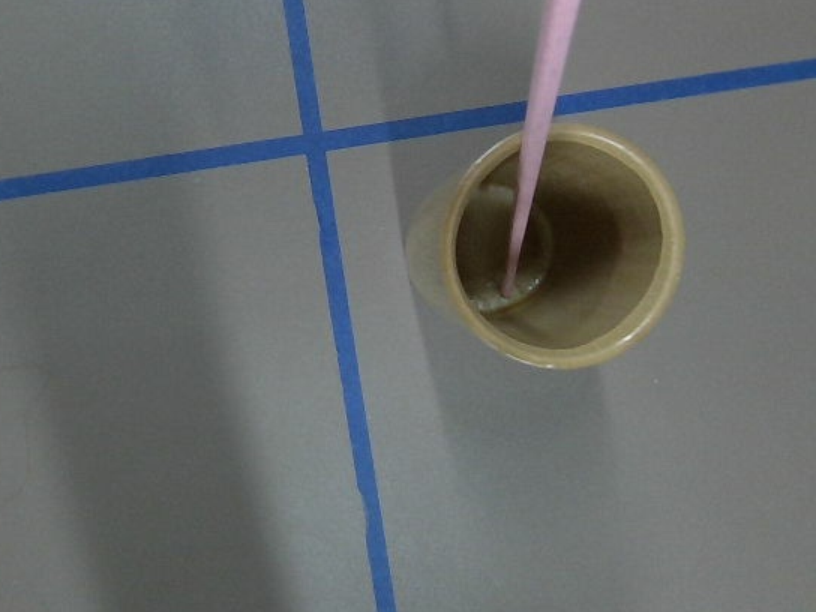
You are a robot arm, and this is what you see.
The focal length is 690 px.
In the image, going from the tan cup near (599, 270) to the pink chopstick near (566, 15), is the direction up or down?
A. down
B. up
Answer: B
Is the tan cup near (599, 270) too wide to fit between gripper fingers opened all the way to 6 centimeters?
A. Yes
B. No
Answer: A
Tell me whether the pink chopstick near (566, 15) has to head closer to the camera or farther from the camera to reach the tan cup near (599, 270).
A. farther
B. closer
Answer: A
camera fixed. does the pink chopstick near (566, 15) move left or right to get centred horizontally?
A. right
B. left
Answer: B
